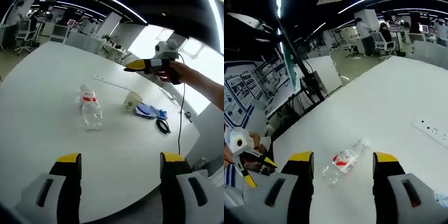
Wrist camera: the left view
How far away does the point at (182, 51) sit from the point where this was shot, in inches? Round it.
~77 inches

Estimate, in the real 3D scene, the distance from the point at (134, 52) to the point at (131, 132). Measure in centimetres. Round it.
~440 centimetres

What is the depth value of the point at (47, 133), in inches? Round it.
~8 inches

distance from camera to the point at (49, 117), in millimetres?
~234 millimetres

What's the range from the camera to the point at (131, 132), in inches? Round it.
~14 inches

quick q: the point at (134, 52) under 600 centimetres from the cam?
yes

